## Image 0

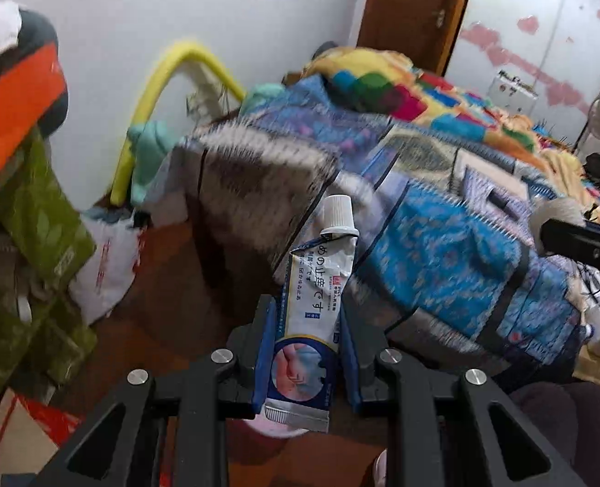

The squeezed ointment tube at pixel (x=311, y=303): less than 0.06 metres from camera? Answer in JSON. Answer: {"result": false}
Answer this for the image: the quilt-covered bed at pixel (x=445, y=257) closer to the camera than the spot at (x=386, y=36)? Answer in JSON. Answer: {"result": true}
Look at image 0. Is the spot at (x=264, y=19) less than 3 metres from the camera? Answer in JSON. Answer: {"result": true}
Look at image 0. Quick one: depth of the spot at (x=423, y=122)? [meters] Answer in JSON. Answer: {"result_m": 0.717}
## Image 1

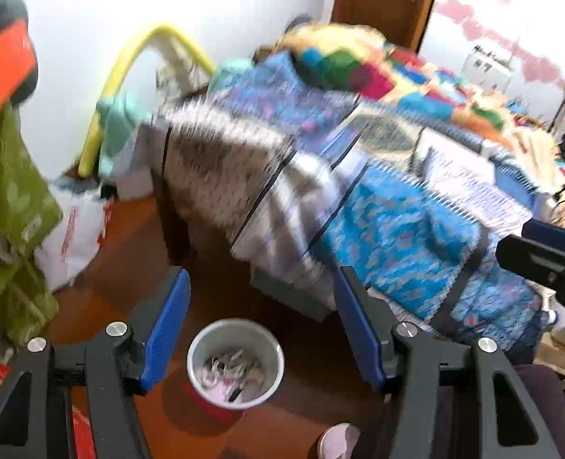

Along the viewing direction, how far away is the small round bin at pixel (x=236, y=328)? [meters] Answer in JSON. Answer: {"result_m": 0.559}
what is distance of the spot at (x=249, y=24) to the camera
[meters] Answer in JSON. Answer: {"result_m": 1.432}
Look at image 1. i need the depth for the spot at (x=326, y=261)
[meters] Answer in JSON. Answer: {"result_m": 0.449}
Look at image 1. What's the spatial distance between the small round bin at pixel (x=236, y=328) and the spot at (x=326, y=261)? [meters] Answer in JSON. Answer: {"result_m": 0.244}
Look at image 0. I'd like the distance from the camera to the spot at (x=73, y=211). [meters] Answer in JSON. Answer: {"result_m": 0.380}
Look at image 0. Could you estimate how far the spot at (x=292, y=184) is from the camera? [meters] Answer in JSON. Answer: {"result_m": 0.394}
